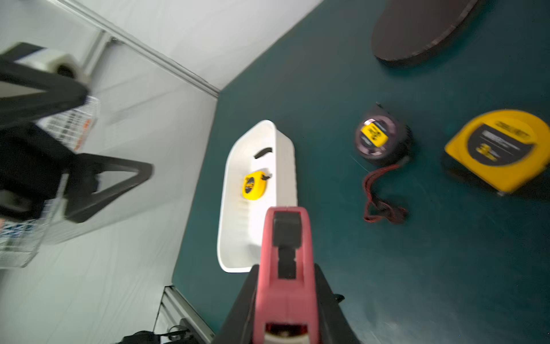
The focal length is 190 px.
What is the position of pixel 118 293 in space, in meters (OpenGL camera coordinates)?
(-0.483, -0.349, -0.576)

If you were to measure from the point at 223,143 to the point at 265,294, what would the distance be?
2.073ft

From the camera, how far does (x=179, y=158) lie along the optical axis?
71.8 cm

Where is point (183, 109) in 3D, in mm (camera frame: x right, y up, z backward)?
(-370, 209, -743)

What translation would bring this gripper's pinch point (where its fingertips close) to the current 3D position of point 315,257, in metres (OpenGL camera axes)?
(0.053, -0.072, -0.190)

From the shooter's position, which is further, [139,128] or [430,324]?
[139,128]

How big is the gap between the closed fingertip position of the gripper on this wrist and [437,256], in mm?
187

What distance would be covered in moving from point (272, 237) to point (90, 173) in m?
0.213

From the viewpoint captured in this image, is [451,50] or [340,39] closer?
[451,50]

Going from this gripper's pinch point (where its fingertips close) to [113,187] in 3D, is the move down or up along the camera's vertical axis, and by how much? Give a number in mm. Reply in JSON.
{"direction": "up", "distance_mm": 33}

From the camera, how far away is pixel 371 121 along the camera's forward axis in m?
0.244

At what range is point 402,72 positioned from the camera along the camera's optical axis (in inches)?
10.90

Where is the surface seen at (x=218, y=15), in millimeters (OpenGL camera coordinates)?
(-178, 414, -562)

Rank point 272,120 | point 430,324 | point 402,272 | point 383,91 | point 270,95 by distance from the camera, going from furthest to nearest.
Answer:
point 270,95
point 272,120
point 383,91
point 402,272
point 430,324

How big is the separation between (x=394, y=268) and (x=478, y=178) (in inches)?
4.60

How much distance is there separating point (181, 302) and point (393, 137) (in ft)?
2.078

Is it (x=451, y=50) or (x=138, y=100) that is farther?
(x=138, y=100)

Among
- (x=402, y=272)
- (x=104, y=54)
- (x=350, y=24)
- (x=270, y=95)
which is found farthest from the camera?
(x=104, y=54)

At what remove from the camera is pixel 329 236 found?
0.918 feet

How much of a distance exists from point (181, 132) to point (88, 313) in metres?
0.564

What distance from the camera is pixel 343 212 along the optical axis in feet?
0.904

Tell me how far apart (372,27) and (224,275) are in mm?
545

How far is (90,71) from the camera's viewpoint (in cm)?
57.0

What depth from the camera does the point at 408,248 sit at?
0.690 feet

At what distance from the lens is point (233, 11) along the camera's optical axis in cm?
54.6

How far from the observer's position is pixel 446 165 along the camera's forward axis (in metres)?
0.202

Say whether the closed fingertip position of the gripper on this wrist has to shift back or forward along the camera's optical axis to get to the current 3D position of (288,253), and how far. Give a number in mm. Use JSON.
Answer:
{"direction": "back", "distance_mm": 20}
